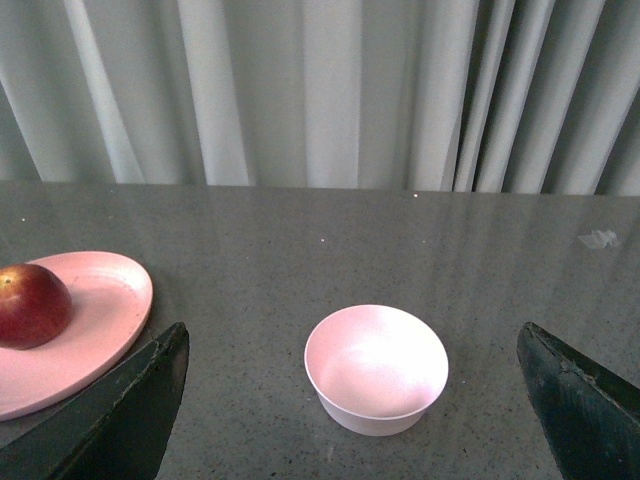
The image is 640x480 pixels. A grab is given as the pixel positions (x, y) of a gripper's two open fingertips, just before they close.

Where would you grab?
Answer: [[414, 380], [454, 385]]

